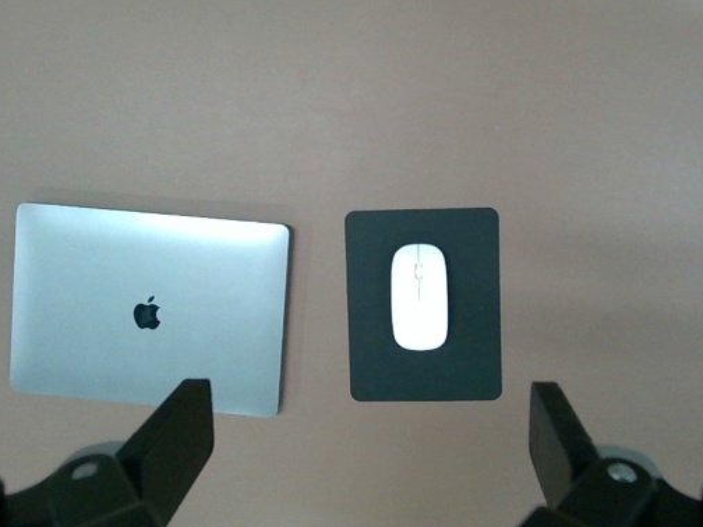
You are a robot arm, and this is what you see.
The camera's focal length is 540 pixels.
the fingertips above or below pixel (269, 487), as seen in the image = above
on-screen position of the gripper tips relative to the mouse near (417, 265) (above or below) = below
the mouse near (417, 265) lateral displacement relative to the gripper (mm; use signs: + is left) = -23
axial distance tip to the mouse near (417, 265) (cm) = 39.8
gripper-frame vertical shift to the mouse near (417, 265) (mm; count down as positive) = 35
